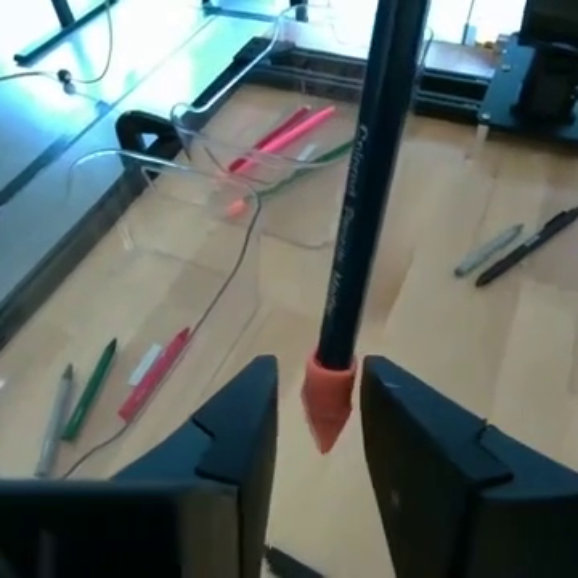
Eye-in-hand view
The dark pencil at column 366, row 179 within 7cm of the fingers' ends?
yes
